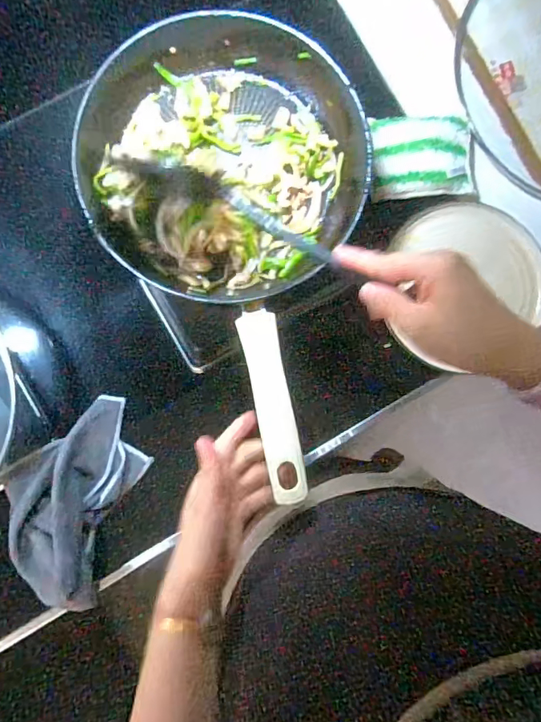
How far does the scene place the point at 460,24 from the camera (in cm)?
56.2

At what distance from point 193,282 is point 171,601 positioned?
0.282 m

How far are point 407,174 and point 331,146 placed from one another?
0.104 metres

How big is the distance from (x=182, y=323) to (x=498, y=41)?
0.523 meters

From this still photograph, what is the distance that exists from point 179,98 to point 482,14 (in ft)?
1.389

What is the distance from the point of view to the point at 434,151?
1.763ft

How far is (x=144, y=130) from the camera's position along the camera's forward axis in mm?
472

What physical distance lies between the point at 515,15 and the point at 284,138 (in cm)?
36.3

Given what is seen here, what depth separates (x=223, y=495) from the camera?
40.2cm

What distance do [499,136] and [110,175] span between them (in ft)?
1.475

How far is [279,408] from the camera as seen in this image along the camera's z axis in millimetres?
426

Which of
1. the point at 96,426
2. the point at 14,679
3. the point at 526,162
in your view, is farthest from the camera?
the point at 14,679

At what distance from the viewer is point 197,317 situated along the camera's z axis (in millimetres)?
543

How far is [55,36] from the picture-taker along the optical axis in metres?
0.545

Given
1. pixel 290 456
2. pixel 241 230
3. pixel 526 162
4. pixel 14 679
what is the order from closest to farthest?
pixel 290 456
pixel 241 230
pixel 526 162
pixel 14 679

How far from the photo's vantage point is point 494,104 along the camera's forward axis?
568mm

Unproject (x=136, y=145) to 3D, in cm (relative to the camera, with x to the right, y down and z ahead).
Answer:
(-13.1, -21.0, 46.7)

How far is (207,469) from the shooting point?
39.9 cm

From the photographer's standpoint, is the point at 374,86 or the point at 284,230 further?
the point at 374,86

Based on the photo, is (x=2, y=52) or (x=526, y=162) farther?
(x=526, y=162)

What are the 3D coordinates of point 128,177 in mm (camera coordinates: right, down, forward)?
(-136, -175, 458)

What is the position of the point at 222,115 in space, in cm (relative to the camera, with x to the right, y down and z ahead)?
(-4.8, -24.6, 48.0)
